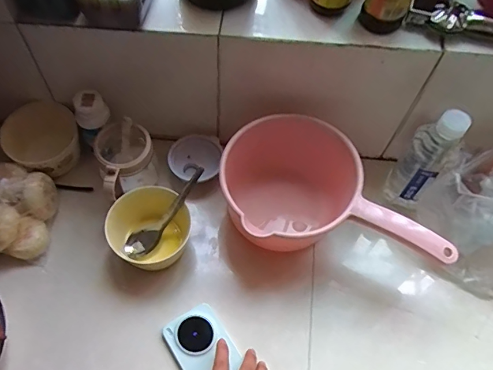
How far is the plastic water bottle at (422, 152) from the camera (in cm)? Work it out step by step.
Edge pixels: (458, 109), (398, 206)
Physical size parallel to the image plane ≈ 14.1 cm
Apparent size = √((458 - 398)² + (206 - 109)²) = 114 px
Focal length ≈ 430 px
Depth = focal length · physical size / apparent size = 430 · 14.1 / 114 = 53.2 cm
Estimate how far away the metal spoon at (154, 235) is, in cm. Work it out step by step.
Edge pixels: (204, 170), (126, 255)
Physical size parallel to the image plane ≈ 15.0 cm
Apparent size = √((204 - 126)² + (255 - 170)²) = 115 px
Depth = focal length · physical size / apparent size = 430 · 15.0 / 115 = 56.1 cm
